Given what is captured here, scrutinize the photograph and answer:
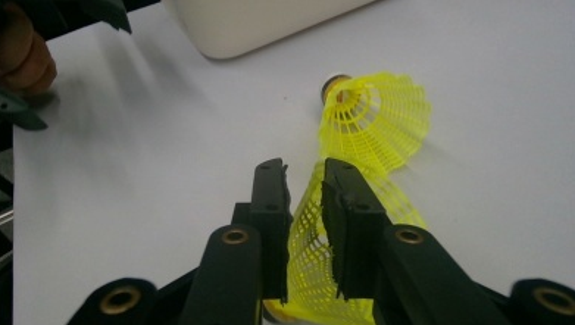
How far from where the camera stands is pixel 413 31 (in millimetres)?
293

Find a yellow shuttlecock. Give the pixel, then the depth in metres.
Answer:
[312,259], 0.107 metres

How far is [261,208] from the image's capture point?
0.262ft

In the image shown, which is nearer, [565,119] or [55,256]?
[55,256]

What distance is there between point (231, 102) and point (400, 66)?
140mm

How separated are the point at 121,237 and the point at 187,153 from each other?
6.9cm

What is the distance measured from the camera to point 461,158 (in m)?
0.196

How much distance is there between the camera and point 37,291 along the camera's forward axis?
0.550 feet

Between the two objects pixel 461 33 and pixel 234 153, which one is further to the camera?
pixel 461 33

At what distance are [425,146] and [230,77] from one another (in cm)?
17.0

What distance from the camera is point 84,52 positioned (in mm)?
342

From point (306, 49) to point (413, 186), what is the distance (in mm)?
169

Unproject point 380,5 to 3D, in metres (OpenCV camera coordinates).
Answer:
(0.095, -0.163, 0.333)

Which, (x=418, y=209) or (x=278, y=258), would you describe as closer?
(x=278, y=258)

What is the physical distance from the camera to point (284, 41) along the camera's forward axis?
0.307 metres

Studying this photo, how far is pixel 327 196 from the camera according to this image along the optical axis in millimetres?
99

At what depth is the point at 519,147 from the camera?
0.197 m

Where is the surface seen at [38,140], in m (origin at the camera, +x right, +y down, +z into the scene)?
(-0.202, -0.018, 0.251)
